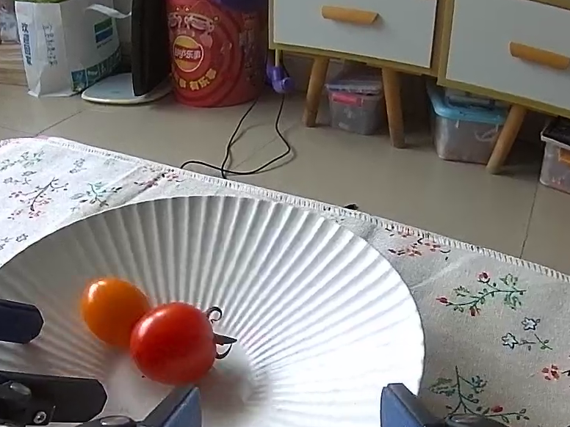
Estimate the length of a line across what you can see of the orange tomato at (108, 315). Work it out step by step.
Actual size ~ 3.0 cm
Opposite edges: (96, 338), (127, 280)
Size in the image = sqrt((127 - 96)**2 + (338 - 280)**2) = 66 px
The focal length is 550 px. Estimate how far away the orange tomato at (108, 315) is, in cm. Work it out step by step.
Distance = focal length * actual size / size in the image = 550 * 3.0 / 66 = 25.0 cm
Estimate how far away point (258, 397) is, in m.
0.230
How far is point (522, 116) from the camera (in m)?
1.006
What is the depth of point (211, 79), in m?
1.314
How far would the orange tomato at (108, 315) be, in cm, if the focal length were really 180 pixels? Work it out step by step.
Distance = focal length * actual size / size in the image = 180 * 3.0 / 66 = 8.2 cm
